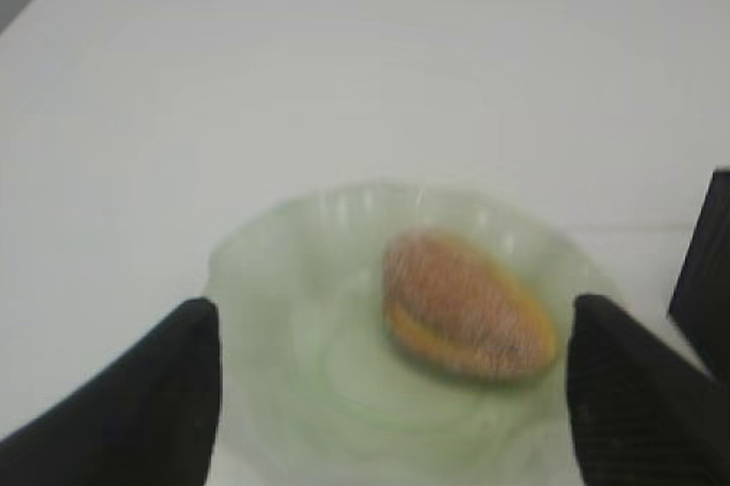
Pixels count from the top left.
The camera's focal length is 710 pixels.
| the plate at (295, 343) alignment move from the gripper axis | left: 5.1cm, then down: 16.1cm |
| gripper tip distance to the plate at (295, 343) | 28.3cm |
